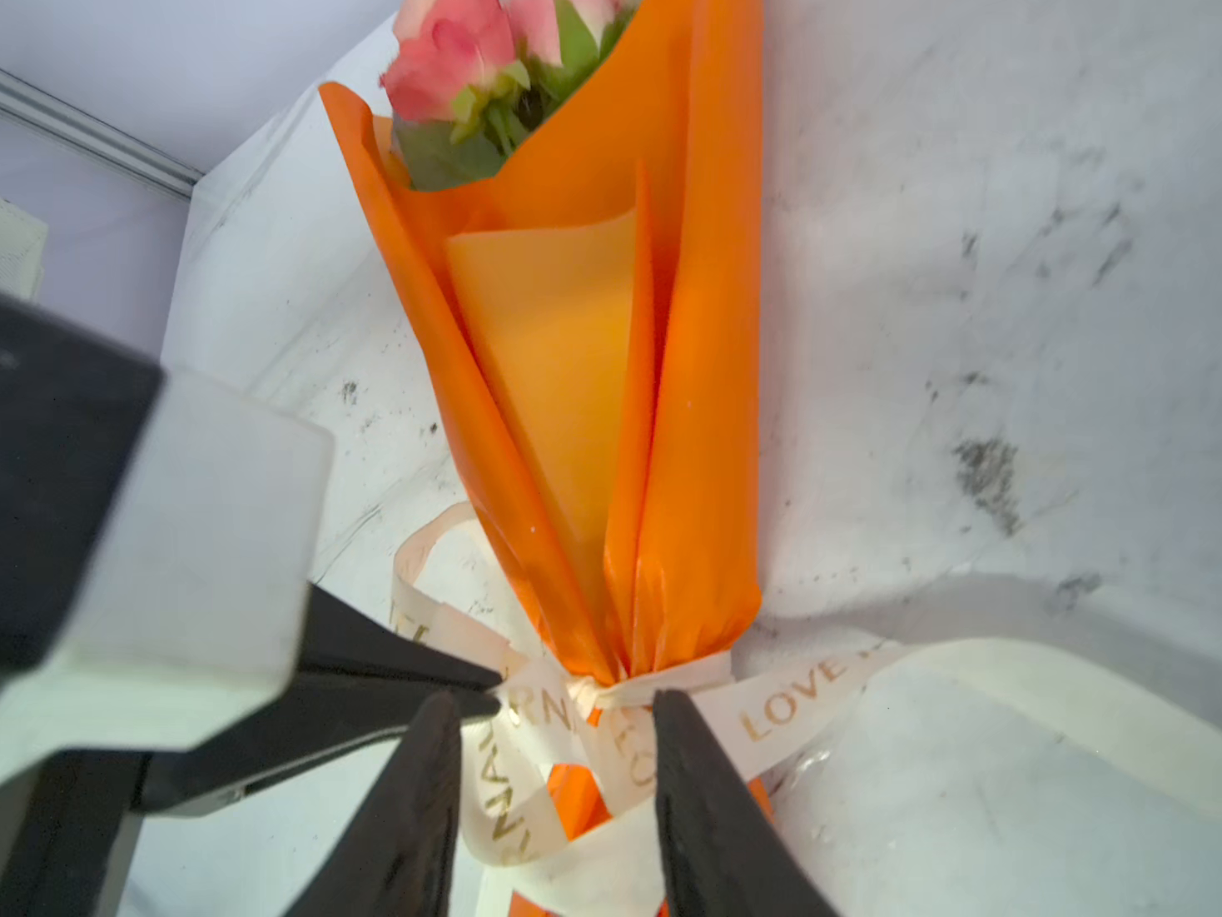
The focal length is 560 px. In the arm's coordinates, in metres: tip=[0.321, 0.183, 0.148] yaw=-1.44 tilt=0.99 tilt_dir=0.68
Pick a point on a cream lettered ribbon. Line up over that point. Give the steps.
Cream lettered ribbon: pixel (595, 873)
Where the gripper would land: (783, 661)
Error right in the image: about -0.024 m
Error up in the image: about -0.039 m
Image right, in the arm's axes = (cos(yaw), sin(yaw)) = (cos(-1.44), sin(-1.44)) = (0.130, -0.991)
Image up, in the arm's axes = (-sin(yaw), cos(yaw)) = (0.991, 0.130)
Move = error right * image right + error up * image up = -0.024 * (0.130, -0.991) + (-0.039) * (0.991, 0.130) = (-0.042, 0.019) m
Goal = tip + move = (0.321, 0.183) + (-0.042, 0.019) = (0.279, 0.202) m
Distance to move = sqrt((-0.042)^2 + 0.019^2) = 0.046 m
Lined up before the move (within 0.02 m)? 0.046 >= 0.02, so no
